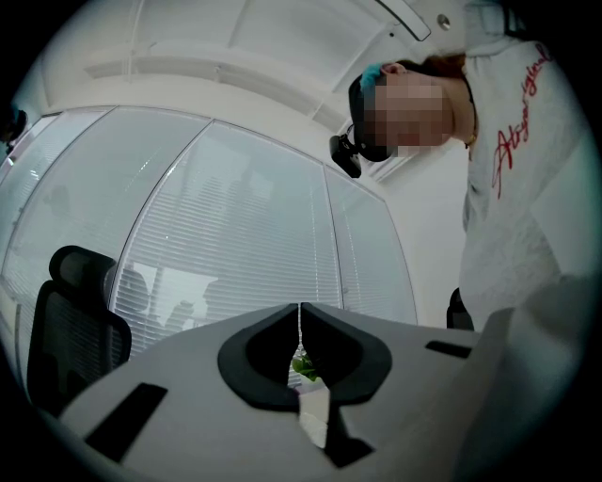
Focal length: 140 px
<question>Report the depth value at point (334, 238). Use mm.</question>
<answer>973</answer>
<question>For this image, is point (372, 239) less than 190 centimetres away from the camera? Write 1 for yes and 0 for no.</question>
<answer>1</answer>
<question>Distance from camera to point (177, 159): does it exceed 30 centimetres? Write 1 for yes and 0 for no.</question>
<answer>1</answer>
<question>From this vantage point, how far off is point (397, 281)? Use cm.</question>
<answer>118.4</answer>
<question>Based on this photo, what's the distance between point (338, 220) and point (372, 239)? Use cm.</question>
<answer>43.5</answer>
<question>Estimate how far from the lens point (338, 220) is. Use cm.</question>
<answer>107.1</answer>
